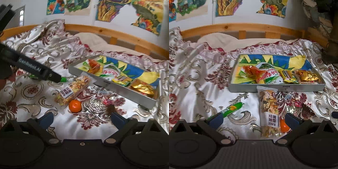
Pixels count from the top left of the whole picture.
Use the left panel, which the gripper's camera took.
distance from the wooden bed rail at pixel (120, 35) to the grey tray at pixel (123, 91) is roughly 518mm
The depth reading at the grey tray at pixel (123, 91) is 276mm.
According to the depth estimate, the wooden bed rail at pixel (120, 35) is 602mm from the camera.
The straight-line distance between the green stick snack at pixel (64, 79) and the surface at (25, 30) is 533mm.
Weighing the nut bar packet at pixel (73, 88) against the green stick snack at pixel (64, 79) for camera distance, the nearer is the nut bar packet.
